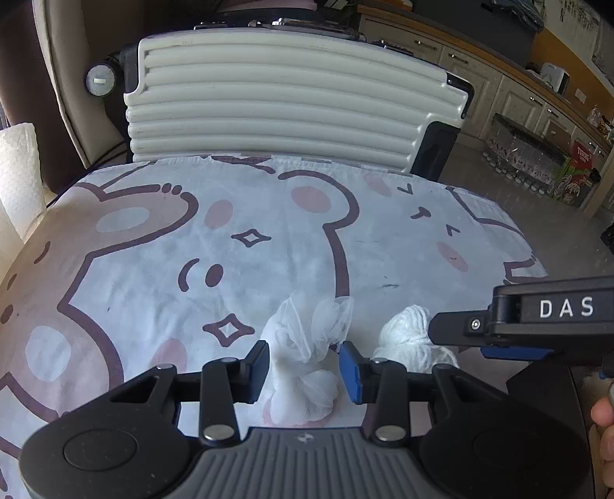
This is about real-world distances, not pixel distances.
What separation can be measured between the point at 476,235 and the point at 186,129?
1.360ft

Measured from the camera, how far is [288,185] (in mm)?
344

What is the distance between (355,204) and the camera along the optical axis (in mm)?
342

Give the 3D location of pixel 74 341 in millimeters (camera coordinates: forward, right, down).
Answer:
(169, -188, 68)

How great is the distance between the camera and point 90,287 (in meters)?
0.21

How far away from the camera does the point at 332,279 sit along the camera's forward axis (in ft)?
0.83

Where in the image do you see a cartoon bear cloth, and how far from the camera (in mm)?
(157, 276), 229 mm

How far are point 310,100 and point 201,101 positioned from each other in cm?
13.7

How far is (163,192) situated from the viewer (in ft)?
1.02

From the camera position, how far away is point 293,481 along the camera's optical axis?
0.04 meters

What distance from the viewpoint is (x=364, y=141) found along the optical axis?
1.259ft

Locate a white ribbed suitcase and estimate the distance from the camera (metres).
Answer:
(282, 97), 0.331 metres

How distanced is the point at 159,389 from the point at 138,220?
259mm

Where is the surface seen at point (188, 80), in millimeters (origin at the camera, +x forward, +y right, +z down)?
(297, -144, -214)

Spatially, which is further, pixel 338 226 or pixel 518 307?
pixel 338 226

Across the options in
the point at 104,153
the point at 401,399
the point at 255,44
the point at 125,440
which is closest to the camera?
the point at 125,440

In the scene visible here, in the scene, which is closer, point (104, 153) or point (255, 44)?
point (255, 44)

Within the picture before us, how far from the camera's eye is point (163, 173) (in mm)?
332

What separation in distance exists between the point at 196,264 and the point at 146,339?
82 millimetres
